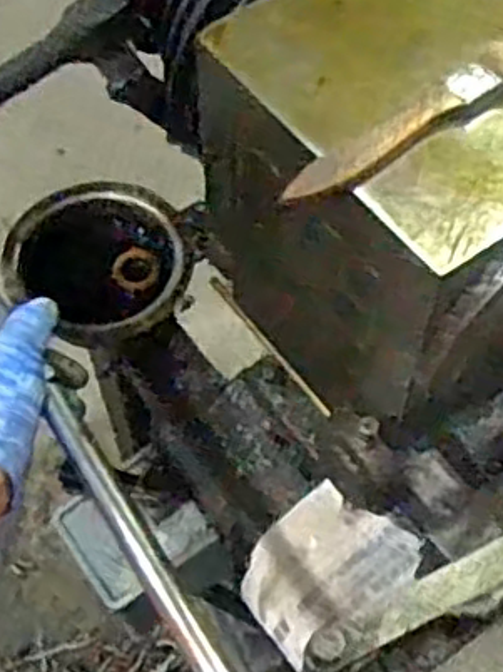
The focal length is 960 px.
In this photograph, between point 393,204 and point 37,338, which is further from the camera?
point 37,338

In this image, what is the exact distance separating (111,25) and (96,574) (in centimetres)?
37.5

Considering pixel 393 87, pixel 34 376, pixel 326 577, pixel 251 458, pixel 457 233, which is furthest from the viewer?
pixel 251 458

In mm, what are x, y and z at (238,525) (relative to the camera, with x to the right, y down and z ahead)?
(-10, 133, 682)

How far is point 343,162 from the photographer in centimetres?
40.7

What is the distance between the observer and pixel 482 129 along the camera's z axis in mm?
419

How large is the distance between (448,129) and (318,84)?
6.3cm

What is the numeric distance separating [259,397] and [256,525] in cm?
9.0

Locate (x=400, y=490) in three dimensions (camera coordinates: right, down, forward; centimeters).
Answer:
(8.0, 8.4, 52.9)

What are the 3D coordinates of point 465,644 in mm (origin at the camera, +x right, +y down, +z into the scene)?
(96, 139, 445)

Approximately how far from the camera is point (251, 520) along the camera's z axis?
0.679 m

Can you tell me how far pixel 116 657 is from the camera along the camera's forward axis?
1.260 meters

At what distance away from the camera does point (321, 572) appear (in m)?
0.614

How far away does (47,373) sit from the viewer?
52.8 centimetres

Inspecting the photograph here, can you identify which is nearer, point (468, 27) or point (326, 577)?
point (468, 27)

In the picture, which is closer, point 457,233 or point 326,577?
point 457,233

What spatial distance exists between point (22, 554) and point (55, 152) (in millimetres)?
815

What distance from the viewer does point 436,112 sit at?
417mm

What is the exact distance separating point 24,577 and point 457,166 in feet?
3.655

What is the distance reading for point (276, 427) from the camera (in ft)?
2.238

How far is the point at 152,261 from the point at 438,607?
0.385 metres

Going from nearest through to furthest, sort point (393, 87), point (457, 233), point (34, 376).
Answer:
point (457, 233) < point (393, 87) < point (34, 376)

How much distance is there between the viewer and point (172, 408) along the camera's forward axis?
702 millimetres
